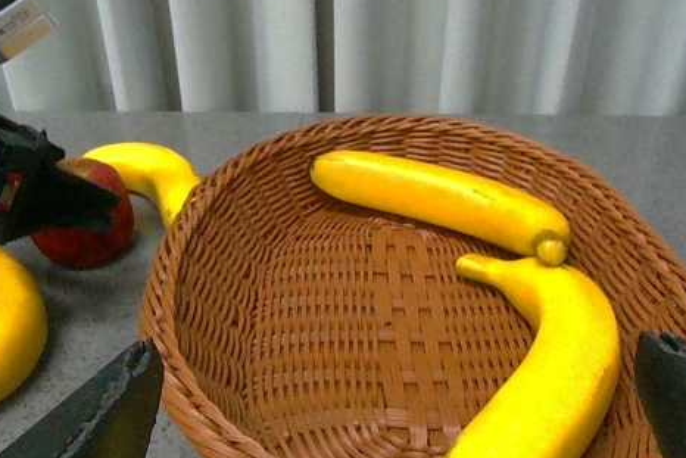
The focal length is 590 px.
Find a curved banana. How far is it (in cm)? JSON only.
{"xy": [468, 203], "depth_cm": 37.4}
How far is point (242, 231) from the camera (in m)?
0.364
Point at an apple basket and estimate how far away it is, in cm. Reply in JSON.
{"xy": [330, 352], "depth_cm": 30.7}
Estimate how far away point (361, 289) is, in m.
0.353
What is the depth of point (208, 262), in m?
0.319
